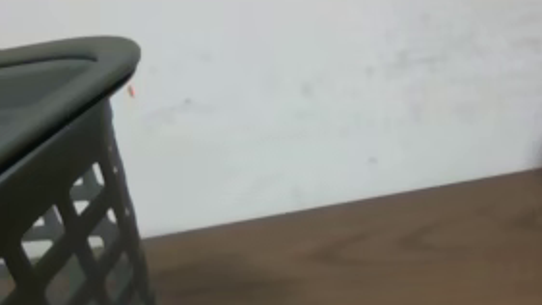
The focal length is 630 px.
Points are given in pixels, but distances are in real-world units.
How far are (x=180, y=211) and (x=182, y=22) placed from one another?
0.207 m

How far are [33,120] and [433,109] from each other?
0.488 meters

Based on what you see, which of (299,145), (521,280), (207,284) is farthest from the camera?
(299,145)

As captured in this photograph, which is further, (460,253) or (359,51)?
(359,51)

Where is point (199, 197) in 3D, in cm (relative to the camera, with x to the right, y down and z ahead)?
(-7.7, 5.2, 70.9)

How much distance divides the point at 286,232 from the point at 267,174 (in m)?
0.069

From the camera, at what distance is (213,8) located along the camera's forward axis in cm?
63.2

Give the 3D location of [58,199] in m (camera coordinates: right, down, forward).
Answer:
(-0.081, 0.019, 0.255)

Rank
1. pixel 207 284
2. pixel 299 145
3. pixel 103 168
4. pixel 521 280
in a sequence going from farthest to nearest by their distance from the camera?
pixel 299 145 → pixel 207 284 → pixel 521 280 → pixel 103 168

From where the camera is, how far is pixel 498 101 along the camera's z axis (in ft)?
2.100

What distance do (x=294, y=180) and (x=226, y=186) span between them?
74 millimetres

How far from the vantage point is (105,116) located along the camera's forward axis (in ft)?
0.934

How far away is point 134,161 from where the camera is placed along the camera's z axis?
69.9cm

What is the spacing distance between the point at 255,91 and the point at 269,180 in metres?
0.100

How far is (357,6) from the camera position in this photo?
618 mm

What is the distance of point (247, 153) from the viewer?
0.685 m

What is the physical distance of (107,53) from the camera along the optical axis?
12.22 inches

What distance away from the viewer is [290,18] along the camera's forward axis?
62.8 cm

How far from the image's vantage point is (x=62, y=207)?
25.9 centimetres

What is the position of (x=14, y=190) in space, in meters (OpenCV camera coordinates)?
(-0.085, 0.013, 0.220)

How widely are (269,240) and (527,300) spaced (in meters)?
0.280

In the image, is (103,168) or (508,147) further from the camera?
(508,147)

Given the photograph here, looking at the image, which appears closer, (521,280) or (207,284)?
(521,280)
